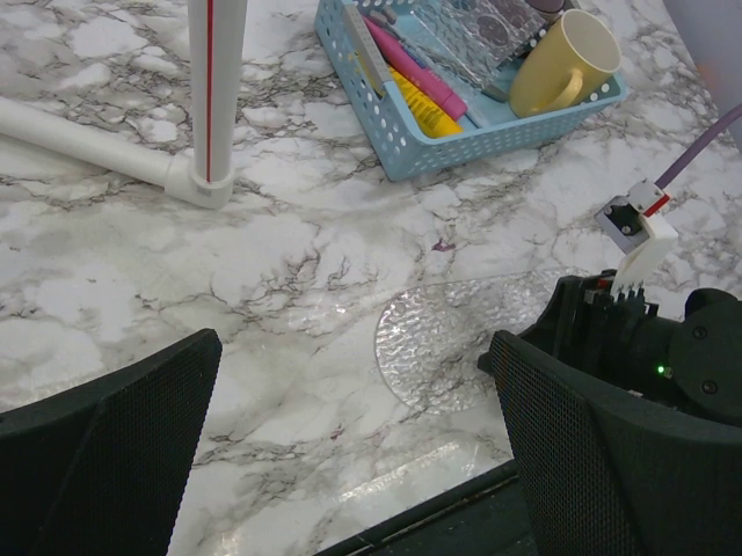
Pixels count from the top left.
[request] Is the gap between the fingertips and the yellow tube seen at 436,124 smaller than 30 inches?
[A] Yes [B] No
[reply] A
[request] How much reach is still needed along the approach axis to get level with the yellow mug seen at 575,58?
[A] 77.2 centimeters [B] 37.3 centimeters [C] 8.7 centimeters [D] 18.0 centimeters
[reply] B
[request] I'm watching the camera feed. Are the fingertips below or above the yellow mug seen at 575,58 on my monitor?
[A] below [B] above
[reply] A
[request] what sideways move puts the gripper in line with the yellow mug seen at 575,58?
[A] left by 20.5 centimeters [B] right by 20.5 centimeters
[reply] B
